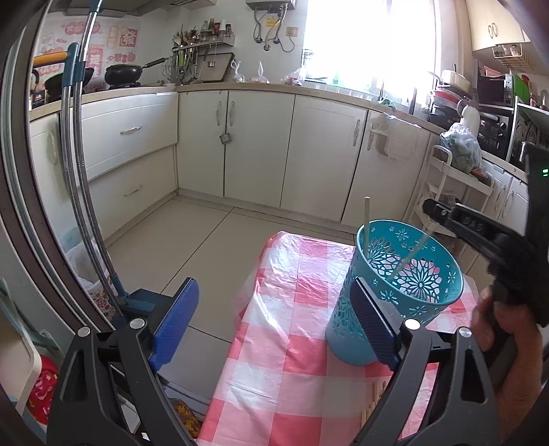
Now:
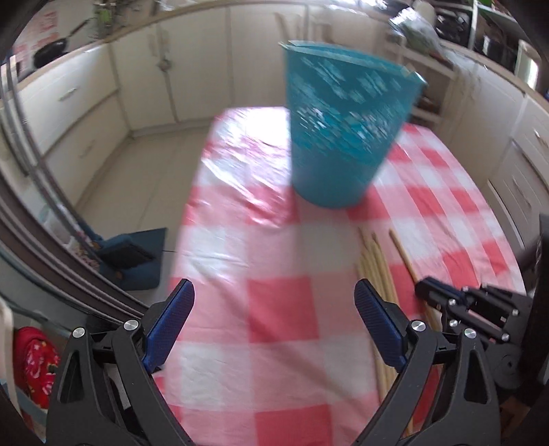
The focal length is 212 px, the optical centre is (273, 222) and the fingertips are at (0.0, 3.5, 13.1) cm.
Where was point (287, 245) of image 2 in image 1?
[311, 391]
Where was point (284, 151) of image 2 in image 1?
[326, 301]
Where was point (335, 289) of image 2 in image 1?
[340, 429]
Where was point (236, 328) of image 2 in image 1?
[257, 443]
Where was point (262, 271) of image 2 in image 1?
[286, 409]
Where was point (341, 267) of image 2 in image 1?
[349, 413]
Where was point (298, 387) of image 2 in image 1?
out of view
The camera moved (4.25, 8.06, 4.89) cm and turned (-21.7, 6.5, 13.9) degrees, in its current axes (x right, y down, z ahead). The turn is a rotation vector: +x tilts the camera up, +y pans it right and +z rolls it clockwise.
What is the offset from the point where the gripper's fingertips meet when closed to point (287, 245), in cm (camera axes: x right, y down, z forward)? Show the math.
In image 1: (311, 391)
Lens distortion: too large to triangulate
Depth by eye ~ 19.8 cm
Right of the camera = (x - centre x) * depth / focal length = (287 - 273) * 19.8 / 212 = 1.3 cm
Down from the camera = (y - centre y) * depth / focal length = (245 - 222) * 19.8 / 212 = 2.1 cm
From the fingertips = (right, down, depth) - fingertips = (1.3, 2.1, 19.8) - (0.0, 3.5, 13.1) = (1.3, -1.4, 6.7) cm
Would closing now pinch that exact spot? no
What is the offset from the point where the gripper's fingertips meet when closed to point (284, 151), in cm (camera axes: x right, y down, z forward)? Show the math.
In image 1: (326, 301)
Lens distortion: too large to triangulate
Depth by eye ~ 28.7 cm
Right of the camera ~ 1.7 cm
Down from the camera ~ -10.0 cm
From the fingertips = (right, down, depth) - fingertips = (1.7, -10.0, 28.7) - (0.0, 3.5, 13.1) = (1.7, -13.5, 15.6) cm
Would closing now pinch that exact spot? no
